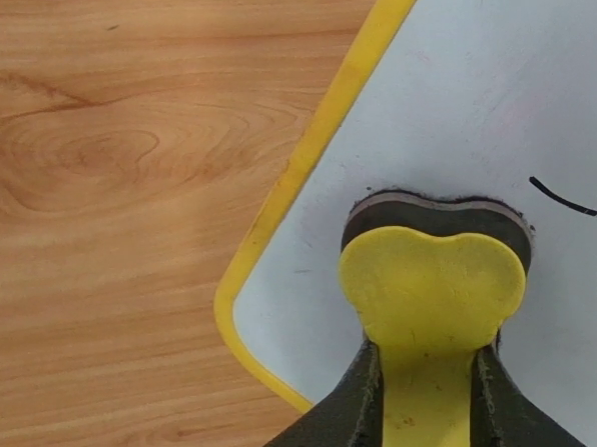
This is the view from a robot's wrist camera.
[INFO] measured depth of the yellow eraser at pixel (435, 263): 123 millimetres
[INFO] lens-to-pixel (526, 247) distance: 123 millimetres
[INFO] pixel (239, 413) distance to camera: 231 millimetres
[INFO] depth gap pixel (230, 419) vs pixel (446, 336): 102 millimetres
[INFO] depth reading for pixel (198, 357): 236 millimetres
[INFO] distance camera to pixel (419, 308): 127 millimetres
